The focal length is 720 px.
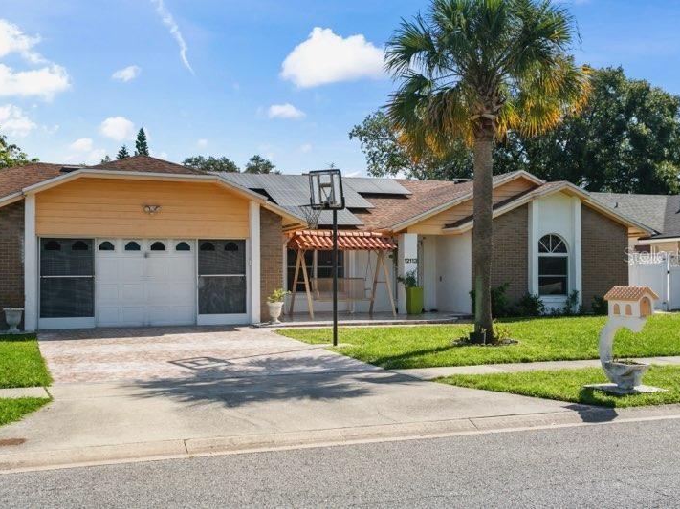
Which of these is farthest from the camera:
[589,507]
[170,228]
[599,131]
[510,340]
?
[599,131]

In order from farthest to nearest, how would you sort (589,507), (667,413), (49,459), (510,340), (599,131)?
(599,131), (510,340), (667,413), (49,459), (589,507)

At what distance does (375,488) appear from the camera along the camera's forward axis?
19.4 feet

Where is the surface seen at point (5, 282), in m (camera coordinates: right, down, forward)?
(-7.85, 0.65, 16.90)

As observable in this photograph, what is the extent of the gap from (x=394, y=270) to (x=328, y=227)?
2678mm

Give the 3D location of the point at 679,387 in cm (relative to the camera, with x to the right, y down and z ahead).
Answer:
(469, 184, 1008)

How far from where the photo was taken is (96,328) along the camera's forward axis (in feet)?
57.9

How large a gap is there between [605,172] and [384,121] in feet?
105

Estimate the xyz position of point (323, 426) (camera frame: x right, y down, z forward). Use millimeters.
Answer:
(-179, 1890, 7955)

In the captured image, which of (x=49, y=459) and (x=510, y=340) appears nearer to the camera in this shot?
(x=49, y=459)

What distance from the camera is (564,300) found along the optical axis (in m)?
22.3

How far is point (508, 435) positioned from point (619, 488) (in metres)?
1.97

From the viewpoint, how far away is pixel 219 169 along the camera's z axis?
62.3m

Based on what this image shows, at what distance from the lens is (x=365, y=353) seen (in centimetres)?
1323

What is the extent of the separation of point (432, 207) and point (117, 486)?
17060mm

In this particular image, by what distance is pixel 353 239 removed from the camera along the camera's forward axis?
2144 cm

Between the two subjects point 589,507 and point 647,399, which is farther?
point 647,399

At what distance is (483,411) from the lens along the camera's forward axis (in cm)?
872

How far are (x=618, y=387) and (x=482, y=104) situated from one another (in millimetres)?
7028

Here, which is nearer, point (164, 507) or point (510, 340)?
point (164, 507)

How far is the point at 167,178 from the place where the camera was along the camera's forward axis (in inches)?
700

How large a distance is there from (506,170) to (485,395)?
38.8 metres

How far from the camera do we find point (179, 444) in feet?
23.7
